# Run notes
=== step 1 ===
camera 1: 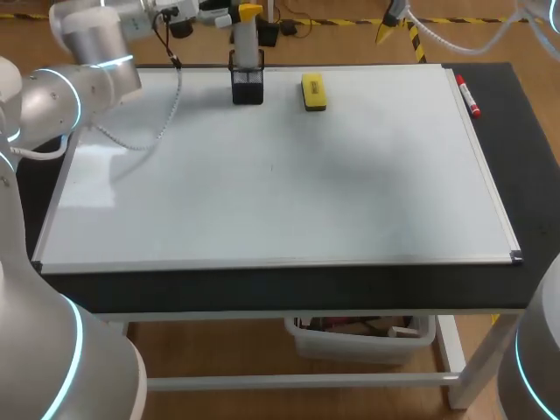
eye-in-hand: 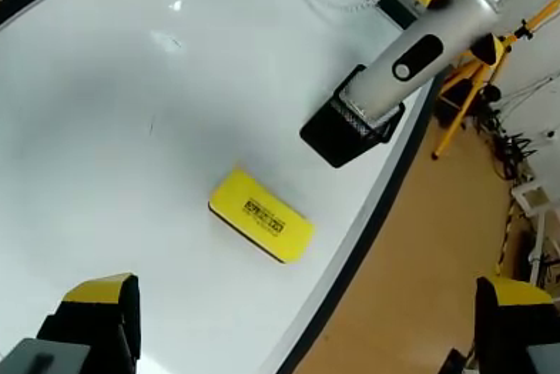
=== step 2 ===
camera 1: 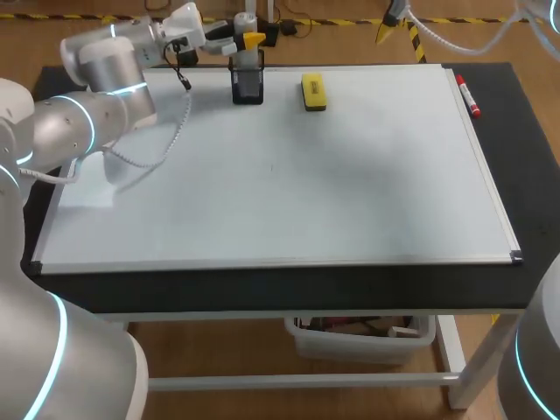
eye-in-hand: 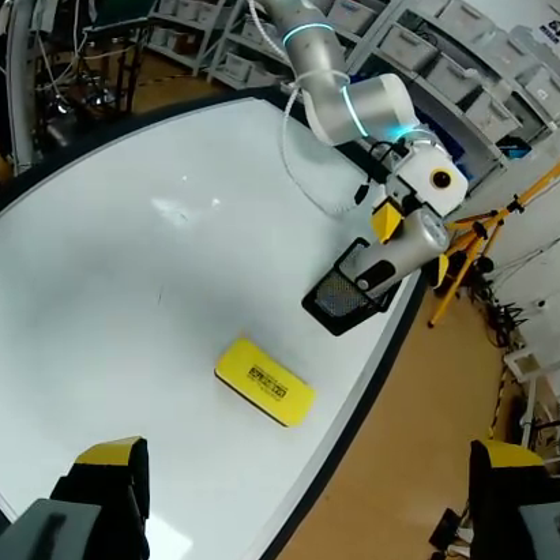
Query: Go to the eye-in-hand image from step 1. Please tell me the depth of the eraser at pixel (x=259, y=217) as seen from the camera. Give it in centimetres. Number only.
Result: 29.6
